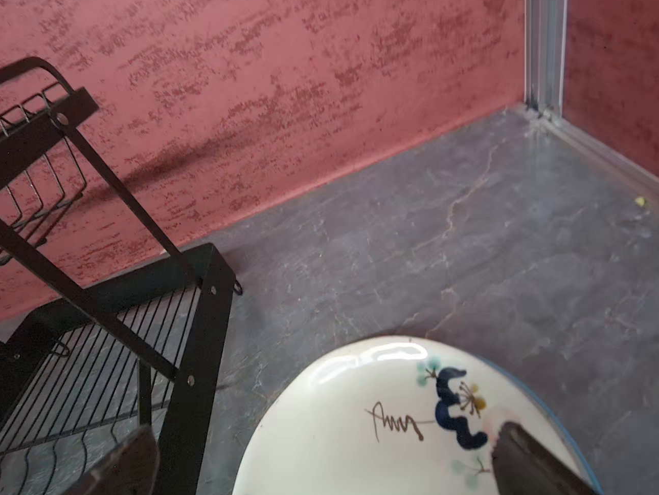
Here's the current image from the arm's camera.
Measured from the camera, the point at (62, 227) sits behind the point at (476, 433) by 33.2 cm.
